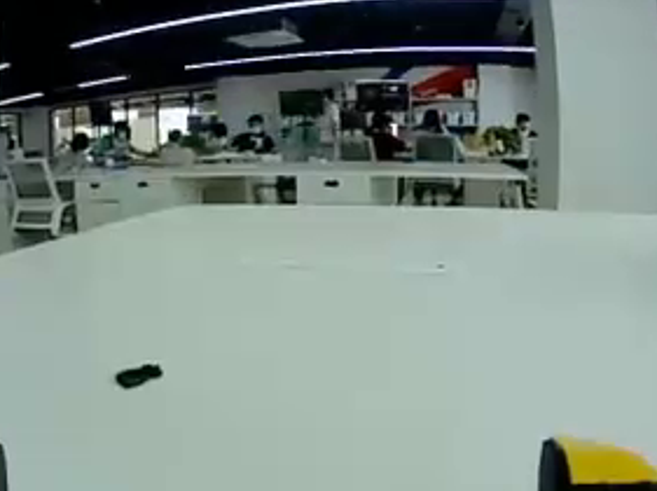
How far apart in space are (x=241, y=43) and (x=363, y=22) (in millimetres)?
1372

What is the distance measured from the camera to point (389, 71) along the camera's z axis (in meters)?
5.266

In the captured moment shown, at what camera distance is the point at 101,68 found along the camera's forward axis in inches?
197.55

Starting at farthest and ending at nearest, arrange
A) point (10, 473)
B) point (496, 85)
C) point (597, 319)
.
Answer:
point (496, 85) → point (597, 319) → point (10, 473)

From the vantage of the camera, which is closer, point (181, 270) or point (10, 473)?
point (10, 473)

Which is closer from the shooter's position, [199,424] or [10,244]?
[199,424]

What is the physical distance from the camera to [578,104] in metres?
2.372

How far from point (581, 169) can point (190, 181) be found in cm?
224.0

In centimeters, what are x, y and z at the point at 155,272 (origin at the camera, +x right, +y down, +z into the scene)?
(-21.8, 3.4, 59.9)

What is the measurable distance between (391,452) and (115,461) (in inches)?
5.83

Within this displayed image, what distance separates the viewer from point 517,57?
510.0 cm

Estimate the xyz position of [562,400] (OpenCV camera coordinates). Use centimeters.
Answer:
(15.5, 10.0, 28.7)

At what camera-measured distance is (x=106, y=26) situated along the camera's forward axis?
482.7 cm

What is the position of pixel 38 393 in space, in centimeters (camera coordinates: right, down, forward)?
(-19.8, 10.5, 28.9)

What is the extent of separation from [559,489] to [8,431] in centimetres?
29.4

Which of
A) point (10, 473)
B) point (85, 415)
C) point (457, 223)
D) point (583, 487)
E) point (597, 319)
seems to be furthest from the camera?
point (457, 223)

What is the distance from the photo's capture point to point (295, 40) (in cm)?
517.1

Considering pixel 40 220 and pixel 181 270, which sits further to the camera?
pixel 40 220

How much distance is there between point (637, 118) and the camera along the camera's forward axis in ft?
7.509

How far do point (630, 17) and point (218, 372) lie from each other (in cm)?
292.9

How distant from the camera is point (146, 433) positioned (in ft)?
0.848

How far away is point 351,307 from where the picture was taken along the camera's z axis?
1.563 ft

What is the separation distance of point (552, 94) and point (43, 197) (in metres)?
3.228
